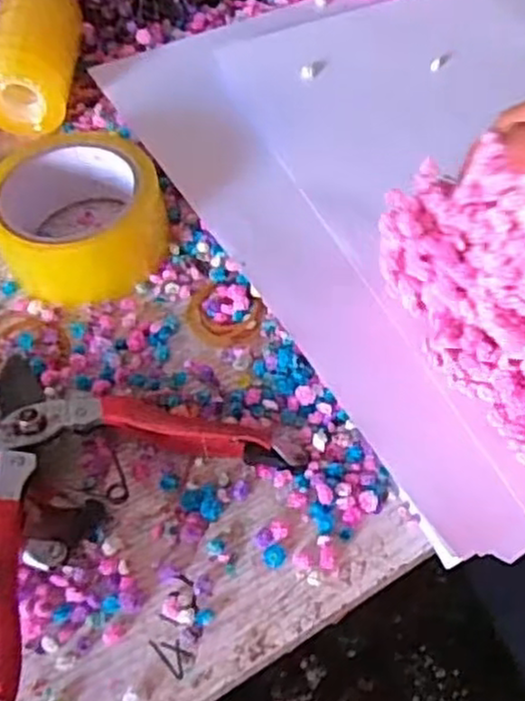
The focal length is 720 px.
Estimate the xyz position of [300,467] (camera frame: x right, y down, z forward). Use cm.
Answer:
(2.2, 6.2, 38.6)

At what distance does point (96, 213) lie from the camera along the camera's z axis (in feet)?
1.684

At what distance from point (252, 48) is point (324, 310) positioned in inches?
9.60

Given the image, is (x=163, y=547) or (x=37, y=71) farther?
(x=37, y=71)

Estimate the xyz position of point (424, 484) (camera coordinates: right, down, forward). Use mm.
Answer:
(85, 70, 368)

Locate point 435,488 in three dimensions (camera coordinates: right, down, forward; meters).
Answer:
(0.091, 0.072, 0.366)

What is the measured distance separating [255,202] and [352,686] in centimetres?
59.1

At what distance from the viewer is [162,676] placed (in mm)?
345

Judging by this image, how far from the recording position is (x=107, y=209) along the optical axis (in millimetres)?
516

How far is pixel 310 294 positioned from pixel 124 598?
0.195 metres

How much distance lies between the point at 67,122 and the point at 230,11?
7.13 inches

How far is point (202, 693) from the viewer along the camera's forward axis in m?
0.340

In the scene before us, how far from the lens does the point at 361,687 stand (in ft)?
2.653

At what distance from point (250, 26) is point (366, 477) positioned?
1.292ft

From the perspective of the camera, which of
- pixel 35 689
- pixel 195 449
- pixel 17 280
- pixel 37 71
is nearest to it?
pixel 35 689

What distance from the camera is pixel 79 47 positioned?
0.578 meters

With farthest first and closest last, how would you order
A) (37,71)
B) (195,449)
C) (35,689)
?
1. (37,71)
2. (195,449)
3. (35,689)

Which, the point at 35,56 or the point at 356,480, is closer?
the point at 356,480

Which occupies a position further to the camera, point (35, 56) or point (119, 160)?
point (35, 56)

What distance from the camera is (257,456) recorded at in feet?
1.277

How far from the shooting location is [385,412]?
396mm

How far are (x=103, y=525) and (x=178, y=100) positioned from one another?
12.00 inches

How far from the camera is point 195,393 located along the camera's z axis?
42.3cm
